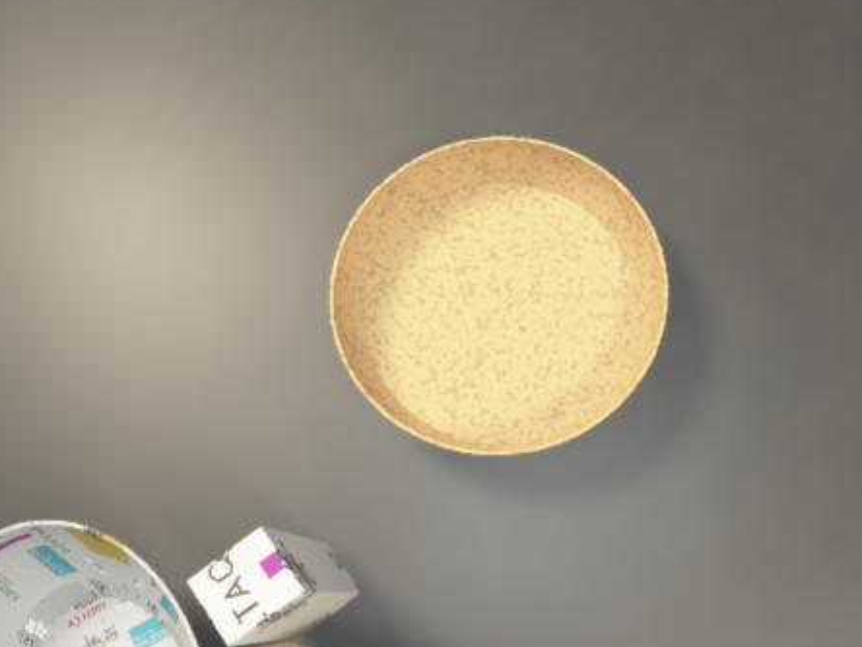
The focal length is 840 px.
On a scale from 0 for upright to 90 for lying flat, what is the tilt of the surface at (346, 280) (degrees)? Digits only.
14
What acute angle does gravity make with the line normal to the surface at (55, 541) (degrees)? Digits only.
64
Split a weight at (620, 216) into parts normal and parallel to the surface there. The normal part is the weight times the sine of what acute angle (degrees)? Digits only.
18
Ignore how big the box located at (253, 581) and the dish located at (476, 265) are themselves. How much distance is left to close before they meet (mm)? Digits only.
61
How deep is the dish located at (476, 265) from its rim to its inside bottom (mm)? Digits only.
30
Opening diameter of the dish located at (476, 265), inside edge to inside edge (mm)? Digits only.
147
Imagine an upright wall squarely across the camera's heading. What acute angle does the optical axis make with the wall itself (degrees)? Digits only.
20
